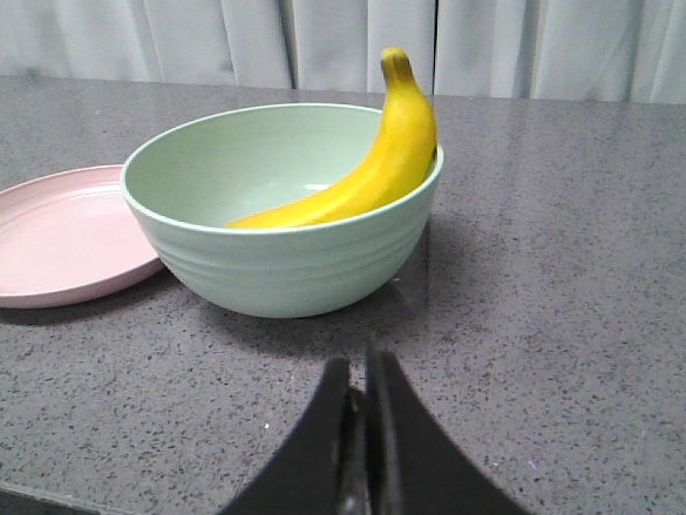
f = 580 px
Question: The spot at pixel [467, 492]: less than 4in from camera? (Y/N)
Answer: Y

Question: Determine the additional camera distance of the spot at pixel [532, 375] over the spot at pixel [399, 367]. Reply in plain English.
Answer: About 8.5in.

Question: What's the depth to the spot at pixel [613, 164]? Reply in plain English.
Answer: Looks like 22.0in.

Question: Find the distance between the spot at pixel [110, 471] and the spot at pixel [532, 375]. Reply in plain English.
Answer: They're about 8.9in apart.

Question: Find the real distance, not the image one, between the spot at pixel [613, 164] and the spot at pixel [371, 7]. Reply in plain English.
Answer: I'd say 14.3in.

